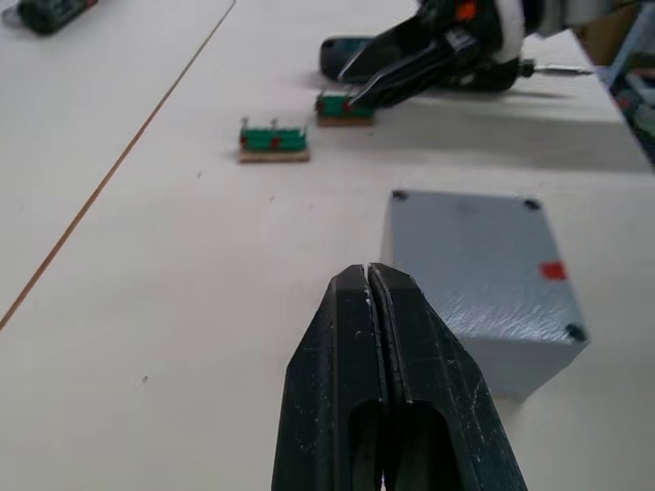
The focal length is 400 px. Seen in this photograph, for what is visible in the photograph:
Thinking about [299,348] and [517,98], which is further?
[517,98]

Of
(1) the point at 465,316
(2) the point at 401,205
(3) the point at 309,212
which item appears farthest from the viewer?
(3) the point at 309,212

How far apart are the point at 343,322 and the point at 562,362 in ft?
0.409

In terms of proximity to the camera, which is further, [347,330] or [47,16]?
[47,16]

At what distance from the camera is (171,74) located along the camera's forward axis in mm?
362

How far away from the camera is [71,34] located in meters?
0.411

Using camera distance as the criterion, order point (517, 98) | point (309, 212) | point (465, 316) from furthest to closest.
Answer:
point (517, 98)
point (309, 212)
point (465, 316)

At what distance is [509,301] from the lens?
0.499 ft

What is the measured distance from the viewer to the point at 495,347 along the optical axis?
0.482 feet

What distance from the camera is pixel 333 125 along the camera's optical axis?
315 millimetres

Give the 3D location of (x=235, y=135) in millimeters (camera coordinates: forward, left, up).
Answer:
(304, 69, 80)

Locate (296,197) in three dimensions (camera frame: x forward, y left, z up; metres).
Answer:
(0.263, 0.020, 0.028)

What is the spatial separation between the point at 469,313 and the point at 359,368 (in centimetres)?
9.9

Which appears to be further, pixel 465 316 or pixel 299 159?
pixel 299 159

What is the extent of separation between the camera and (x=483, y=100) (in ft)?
1.146

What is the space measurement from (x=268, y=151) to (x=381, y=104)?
0.303 feet

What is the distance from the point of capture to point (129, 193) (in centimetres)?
26.0

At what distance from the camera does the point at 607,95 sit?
0.369 meters

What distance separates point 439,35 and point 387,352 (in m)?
0.275

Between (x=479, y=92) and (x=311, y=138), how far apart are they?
0.167 m

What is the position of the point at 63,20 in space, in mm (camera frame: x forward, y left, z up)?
(407, 270, 225)

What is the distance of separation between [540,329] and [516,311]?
1.0cm

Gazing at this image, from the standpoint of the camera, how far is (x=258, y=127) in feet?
1.023
